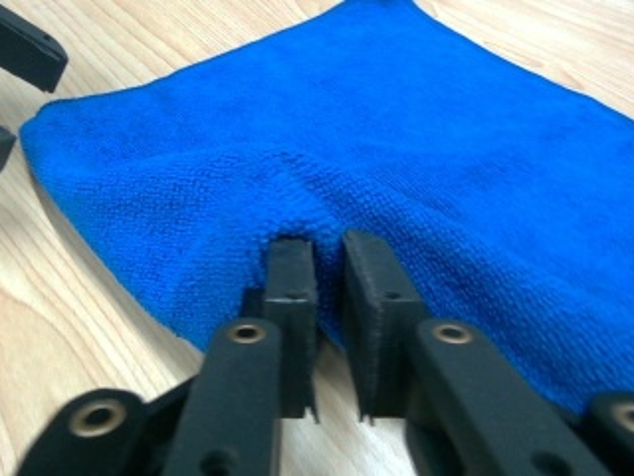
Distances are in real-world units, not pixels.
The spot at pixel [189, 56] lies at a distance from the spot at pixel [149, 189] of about 0.141 metres.
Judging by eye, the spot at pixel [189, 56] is 0.241 metres from the camera.
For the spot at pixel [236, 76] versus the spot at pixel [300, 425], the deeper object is the spot at pixel [236, 76].
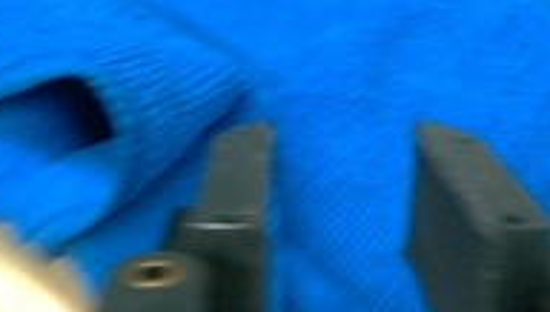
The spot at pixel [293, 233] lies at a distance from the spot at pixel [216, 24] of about 0.080 metres.
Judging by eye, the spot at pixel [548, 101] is 0.170 metres from the camera.
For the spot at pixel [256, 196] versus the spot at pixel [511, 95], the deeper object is the spot at pixel [511, 95].
